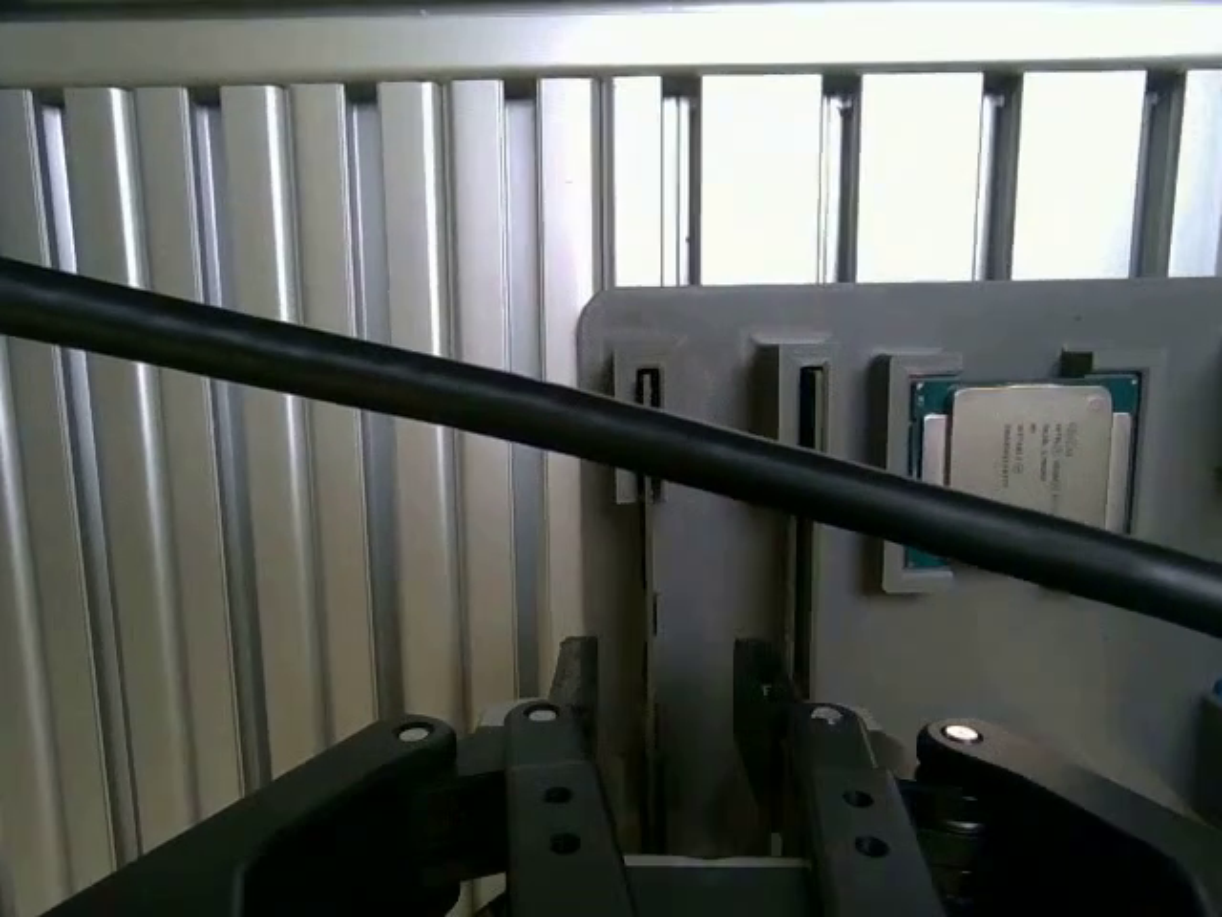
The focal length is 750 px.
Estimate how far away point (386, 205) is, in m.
0.19
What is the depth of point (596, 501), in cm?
19.7
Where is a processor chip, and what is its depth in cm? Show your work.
Location: (1028, 444)
Endpoints: (949, 443), (1111, 457)
Apparent span = sqrt((1111 - 949)^2 + (457 - 443)^2) = 163 px
Real span ≈ 3.8 cm
Distance from the camera = focal length * real span / apparent span = 750 * 3.8 / 163 = 17.5 cm
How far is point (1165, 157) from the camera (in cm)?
18.7
